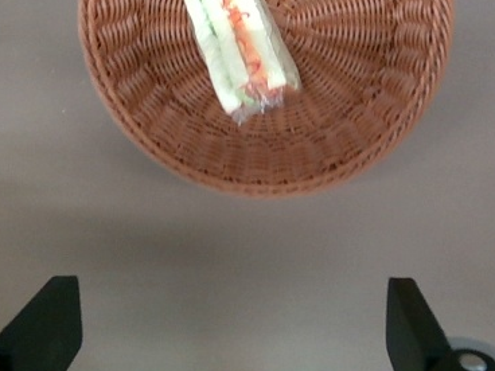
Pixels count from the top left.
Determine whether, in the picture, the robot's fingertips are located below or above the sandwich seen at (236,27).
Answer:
below
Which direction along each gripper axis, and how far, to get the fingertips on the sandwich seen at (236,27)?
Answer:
1.5 centimetres to the left / 8.0 centimetres up / 21.9 centimetres forward
